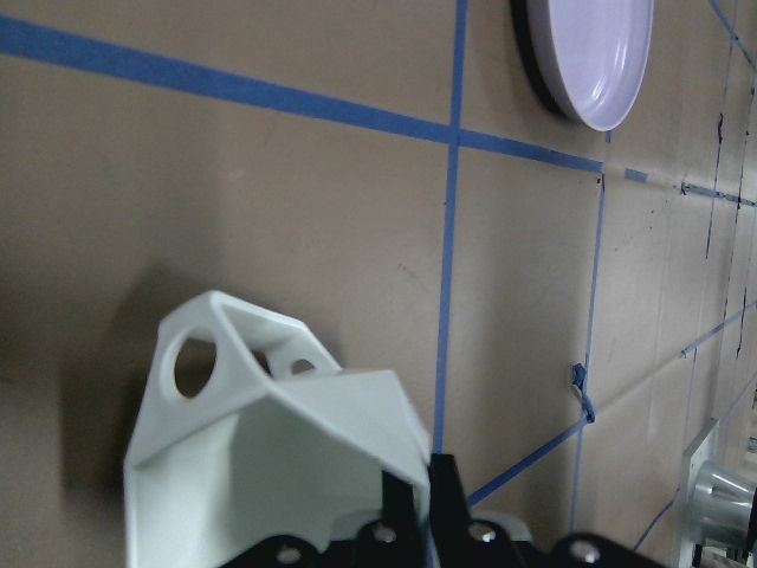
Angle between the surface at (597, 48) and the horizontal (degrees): 3°
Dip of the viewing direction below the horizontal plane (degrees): 41°
